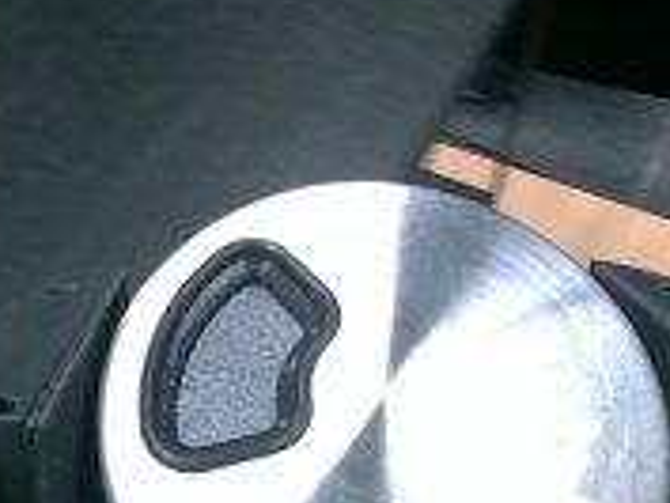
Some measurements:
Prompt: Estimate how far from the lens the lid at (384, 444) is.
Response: About 3.1 in

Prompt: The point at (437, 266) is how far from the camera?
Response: About 3.5 in

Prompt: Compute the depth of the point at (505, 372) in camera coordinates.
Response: About 3.3 in

